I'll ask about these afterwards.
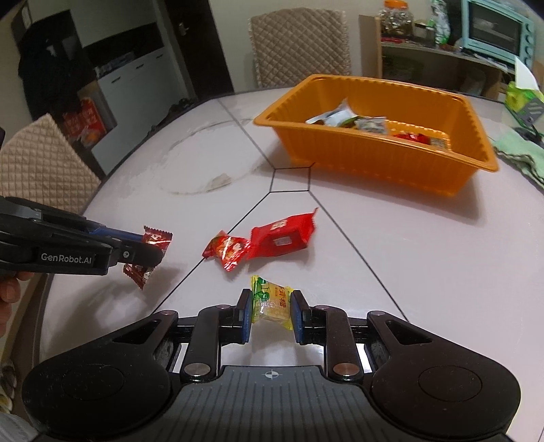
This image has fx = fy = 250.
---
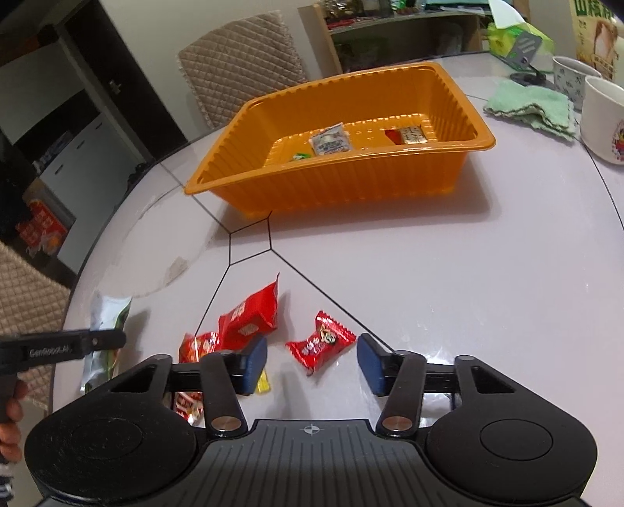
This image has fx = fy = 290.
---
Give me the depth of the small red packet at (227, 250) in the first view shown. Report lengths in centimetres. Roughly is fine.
23

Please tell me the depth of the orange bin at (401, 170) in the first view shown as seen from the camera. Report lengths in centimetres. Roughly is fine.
25

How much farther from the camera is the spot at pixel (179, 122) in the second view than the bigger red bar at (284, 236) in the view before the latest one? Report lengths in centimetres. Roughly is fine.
100

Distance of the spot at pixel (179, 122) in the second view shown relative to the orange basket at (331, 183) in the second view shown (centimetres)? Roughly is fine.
136

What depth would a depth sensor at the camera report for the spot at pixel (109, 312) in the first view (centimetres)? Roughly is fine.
23

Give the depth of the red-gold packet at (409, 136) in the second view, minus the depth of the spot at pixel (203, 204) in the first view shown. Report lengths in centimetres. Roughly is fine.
-5

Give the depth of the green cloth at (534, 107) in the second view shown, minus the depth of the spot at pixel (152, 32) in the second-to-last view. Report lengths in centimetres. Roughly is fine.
-174

